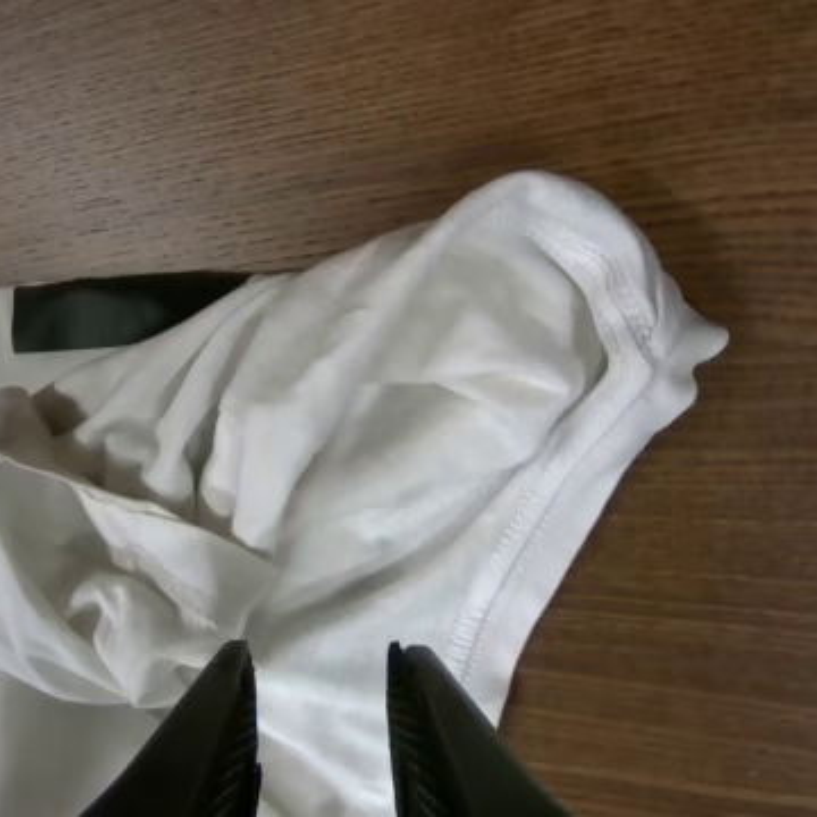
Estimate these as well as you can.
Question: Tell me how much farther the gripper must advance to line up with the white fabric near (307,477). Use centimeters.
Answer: Approx. 9.7 centimeters.

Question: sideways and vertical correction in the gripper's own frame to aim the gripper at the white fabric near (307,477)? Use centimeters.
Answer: Left: 0.9 centimeters and down: 2.7 centimeters.

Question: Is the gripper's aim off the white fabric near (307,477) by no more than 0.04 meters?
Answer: Yes

